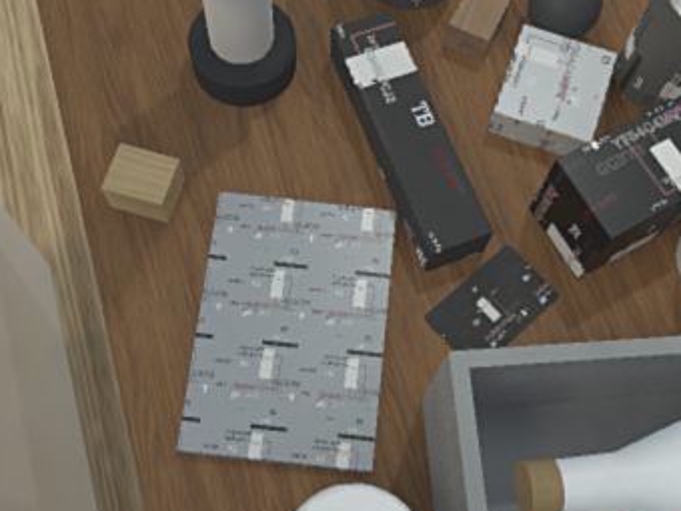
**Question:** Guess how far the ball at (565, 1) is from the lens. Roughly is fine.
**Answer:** ~645 millimetres

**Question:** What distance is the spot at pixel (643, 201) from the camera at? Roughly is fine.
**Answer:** ~557 millimetres

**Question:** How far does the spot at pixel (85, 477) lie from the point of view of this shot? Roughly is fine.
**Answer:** ~1156 millimetres

